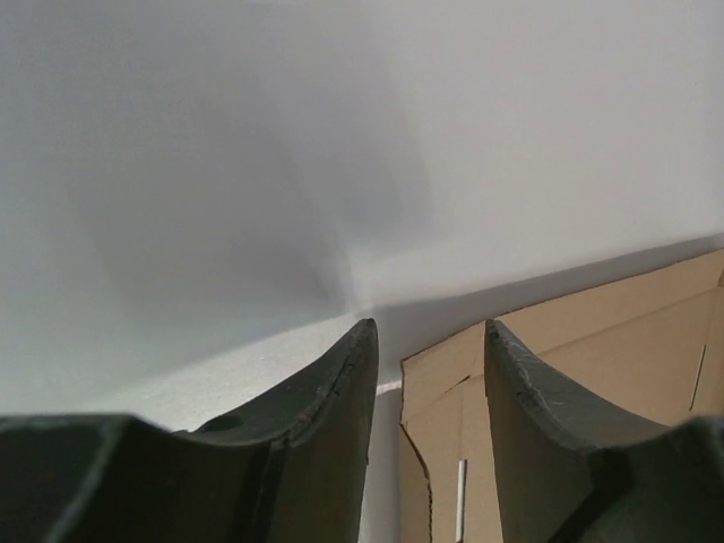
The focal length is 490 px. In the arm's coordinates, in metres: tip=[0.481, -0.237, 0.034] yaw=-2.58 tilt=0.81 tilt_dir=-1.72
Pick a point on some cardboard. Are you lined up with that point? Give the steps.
Cardboard: at (673, 338)
Spot straight below the gripper: (395, 310)
Offset right in the picture ≈ 0.187 m
Offset up in the picture ≈ -0.060 m
Picture right, in the arm's axes = (cos(yaw), sin(yaw)) = (cos(-2.58), sin(-2.58)) = (-0.846, -0.533)
Picture up, in the arm's axes = (-sin(yaw), cos(yaw)) = (0.533, -0.846)
Move = offset right * picture right + offset up * picture up = 0.187 * (-0.846, -0.533) + (-0.060) * (0.533, -0.846) = (-0.190, -0.049) m
Target = tip + move = (0.481, -0.237) + (-0.190, -0.049) = (0.291, -0.286) m
Distance to move = sqrt((-0.190)^2 + (-0.049)^2) = 0.196 m
Lined up (within 0.02 m)? 0.196 >= 0.02, so no
